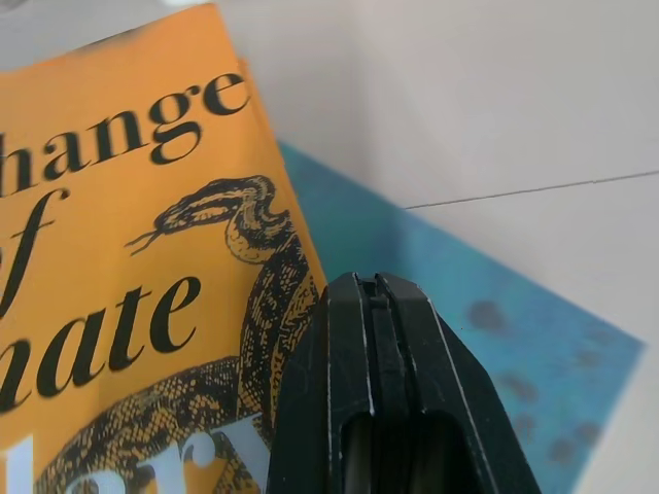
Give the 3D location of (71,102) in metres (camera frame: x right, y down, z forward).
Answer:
(-0.097, -0.056, 0.154)

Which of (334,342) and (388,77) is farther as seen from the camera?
(388,77)

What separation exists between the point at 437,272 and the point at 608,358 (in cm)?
6.2

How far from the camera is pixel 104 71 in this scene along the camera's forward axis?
0.527 ft

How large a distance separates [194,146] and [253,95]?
1.40 inches

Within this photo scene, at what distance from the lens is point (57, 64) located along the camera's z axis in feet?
0.530

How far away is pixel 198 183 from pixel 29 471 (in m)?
0.090

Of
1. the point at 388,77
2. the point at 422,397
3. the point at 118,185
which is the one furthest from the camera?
the point at 388,77

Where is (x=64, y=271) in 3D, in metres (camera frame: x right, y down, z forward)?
(-0.082, 0.008, 0.127)

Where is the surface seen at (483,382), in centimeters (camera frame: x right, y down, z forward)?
(2.5, 2.1, 6.3)

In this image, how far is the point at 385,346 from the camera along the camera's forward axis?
2.71 inches

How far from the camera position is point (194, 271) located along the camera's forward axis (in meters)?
0.120

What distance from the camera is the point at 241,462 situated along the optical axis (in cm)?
9.3

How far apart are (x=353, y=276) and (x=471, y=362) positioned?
0.032 m

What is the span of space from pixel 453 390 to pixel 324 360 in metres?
0.020

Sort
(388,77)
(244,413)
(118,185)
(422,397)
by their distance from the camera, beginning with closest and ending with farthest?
1. (422,397)
2. (244,413)
3. (118,185)
4. (388,77)

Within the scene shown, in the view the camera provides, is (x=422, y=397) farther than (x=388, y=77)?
No

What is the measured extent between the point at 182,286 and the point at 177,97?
78mm

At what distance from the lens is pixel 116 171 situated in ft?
0.458

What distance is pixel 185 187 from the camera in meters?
0.132

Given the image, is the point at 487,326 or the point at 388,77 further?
the point at 388,77

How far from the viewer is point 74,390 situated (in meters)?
0.111

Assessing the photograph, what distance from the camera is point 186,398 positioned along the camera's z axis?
0.333ft
